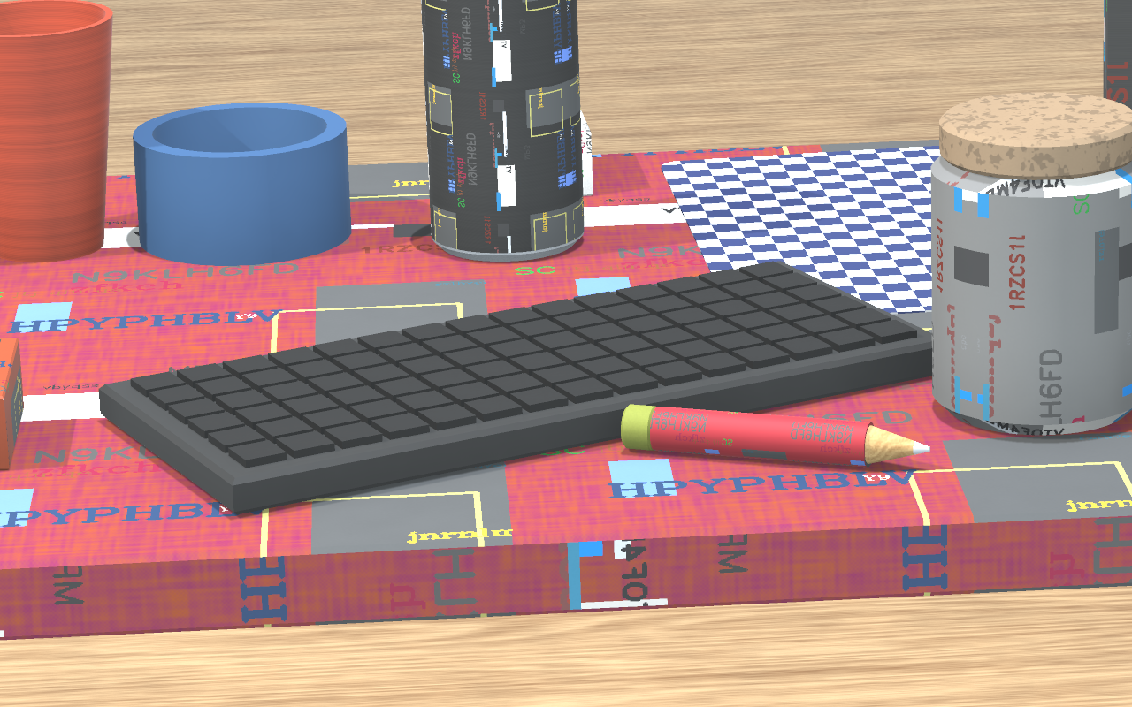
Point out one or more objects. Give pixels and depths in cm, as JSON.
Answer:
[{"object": "marker", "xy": [761, 436], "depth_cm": 155.3}, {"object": "jar", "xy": [1033, 262], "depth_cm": 155.2}]

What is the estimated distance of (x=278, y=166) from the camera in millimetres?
1812

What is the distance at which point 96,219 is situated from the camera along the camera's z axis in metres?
1.844

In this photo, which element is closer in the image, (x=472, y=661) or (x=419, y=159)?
(x=472, y=661)

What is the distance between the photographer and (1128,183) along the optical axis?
1.556m

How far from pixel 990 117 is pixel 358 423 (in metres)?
0.259

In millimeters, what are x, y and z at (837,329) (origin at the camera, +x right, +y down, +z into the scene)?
(105, -9, 1652)

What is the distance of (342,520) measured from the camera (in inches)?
59.59

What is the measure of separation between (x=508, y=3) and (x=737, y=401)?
0.830 feet

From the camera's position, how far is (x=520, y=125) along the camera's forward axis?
5.882 feet

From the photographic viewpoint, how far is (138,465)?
62.13 inches

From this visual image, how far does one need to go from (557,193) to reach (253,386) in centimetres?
24.3

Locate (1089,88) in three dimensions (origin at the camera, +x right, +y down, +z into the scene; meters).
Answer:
(0.563, -0.285, 4.586)

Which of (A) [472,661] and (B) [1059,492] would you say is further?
(A) [472,661]

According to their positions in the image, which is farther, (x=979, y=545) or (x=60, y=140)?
(x=60, y=140)

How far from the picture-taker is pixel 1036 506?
1.505 metres

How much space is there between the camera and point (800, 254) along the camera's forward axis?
180.7 cm

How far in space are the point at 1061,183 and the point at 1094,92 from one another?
305.7 centimetres
